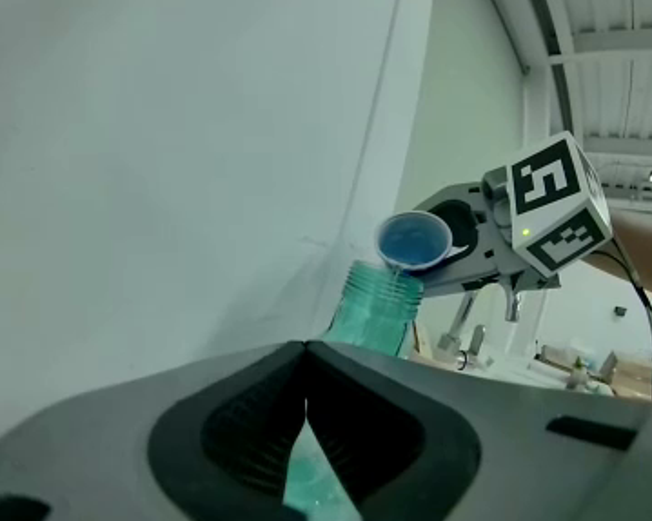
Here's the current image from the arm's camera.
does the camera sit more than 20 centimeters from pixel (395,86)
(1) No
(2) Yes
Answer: 2
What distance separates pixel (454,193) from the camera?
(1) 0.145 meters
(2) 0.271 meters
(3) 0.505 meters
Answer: 2
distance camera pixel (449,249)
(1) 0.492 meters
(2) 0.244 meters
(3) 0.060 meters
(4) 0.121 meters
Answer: 2
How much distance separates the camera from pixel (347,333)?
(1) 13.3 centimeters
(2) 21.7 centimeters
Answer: 2
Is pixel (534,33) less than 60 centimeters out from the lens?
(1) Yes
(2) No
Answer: 2
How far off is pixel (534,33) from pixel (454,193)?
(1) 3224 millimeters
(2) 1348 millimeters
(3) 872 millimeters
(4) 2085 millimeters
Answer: 4
